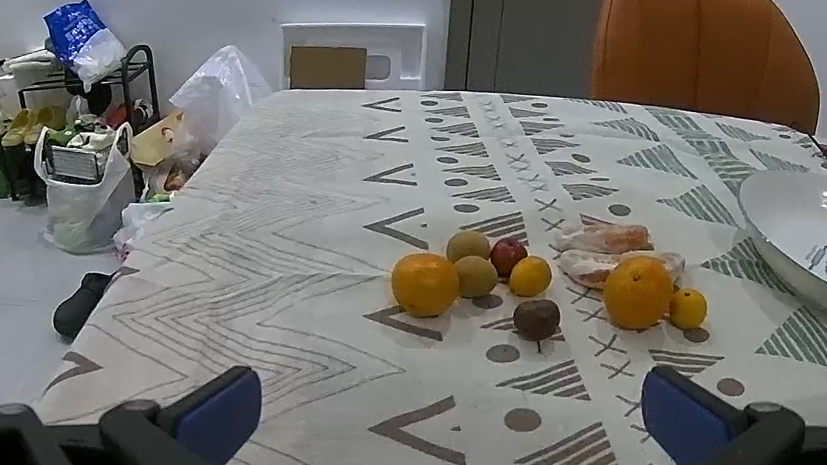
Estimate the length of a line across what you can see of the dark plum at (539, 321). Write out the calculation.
Actual size ≈ 2.6 cm
Edge pixels: (513, 323), (560, 321)
Size in the image = √((560 − 513)² + (323 − 321)²) = 47 px
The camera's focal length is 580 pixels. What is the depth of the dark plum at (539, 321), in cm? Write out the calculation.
Depth = focal length × actual size / size in the image = 580 × 2.6 / 47 = 32.1 cm
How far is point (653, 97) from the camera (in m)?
0.876
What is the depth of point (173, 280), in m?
0.332
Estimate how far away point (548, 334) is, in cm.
32.0
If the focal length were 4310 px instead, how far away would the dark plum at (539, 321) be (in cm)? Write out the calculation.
Depth = focal length × actual size / size in the image = 4310 × 2.6 / 47 = 238.4 cm
